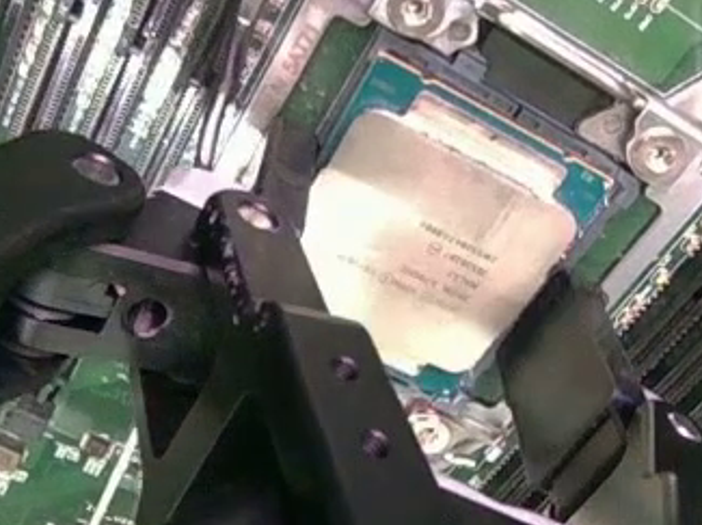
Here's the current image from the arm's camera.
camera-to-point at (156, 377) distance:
11.3 centimetres
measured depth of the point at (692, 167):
14.3 centimetres
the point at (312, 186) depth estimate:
14.1 centimetres
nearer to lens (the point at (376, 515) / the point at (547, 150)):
The point at (376, 515)
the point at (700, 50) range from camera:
13.6 centimetres
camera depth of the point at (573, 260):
15.1 centimetres
